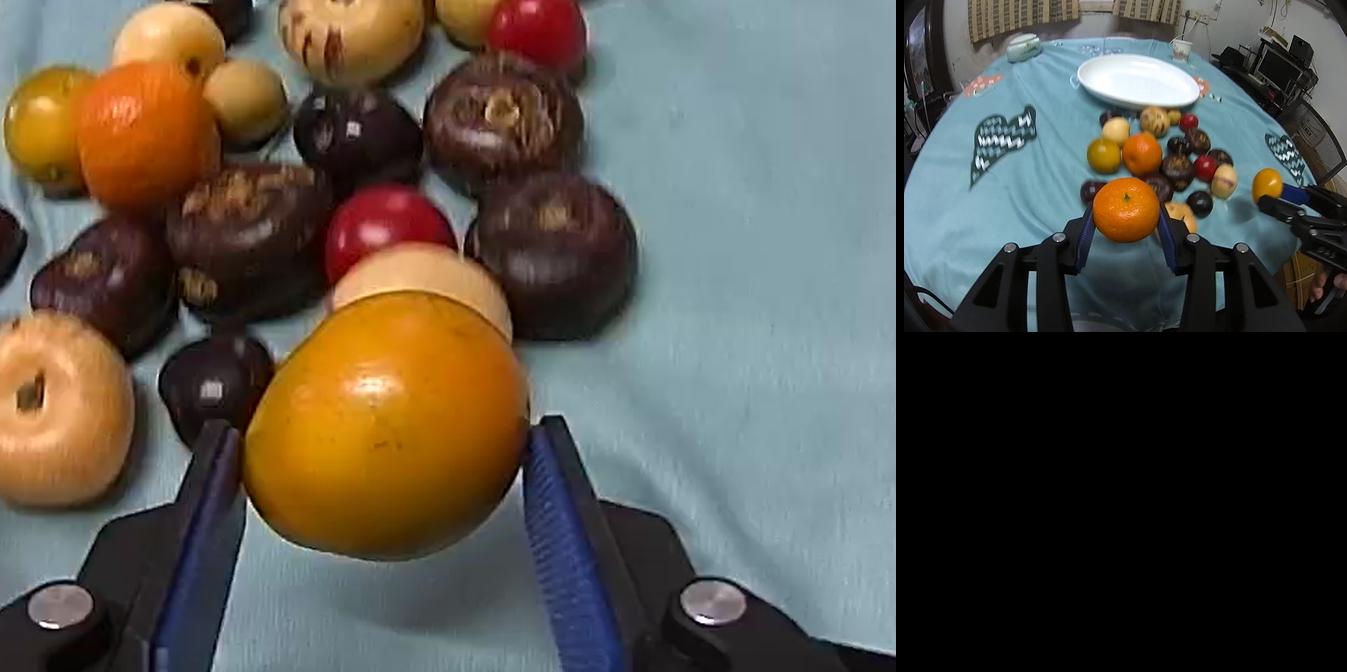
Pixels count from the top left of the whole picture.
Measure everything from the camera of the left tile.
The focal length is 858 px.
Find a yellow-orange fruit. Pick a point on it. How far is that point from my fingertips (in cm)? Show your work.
Where the fingertips would meet: pixel (398, 461), depth ≈ 12.9 cm
Yellow-orange fruit: pixel (387, 423), depth ≈ 10.5 cm
Forward = object depth - fingertip depth = 10.5 - 12.9 = -2.4 cm
Right of the fingertips ≈ -0.2 cm
Down from the fingertips ≈ -1.2 cm
Straight-line distance = √(forward² + right² + down²) = √((-2.4)² + (-0.2)² + (-1.2)²) = 2.7 cm
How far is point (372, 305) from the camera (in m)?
0.12
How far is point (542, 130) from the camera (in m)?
0.22
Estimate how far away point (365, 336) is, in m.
0.11
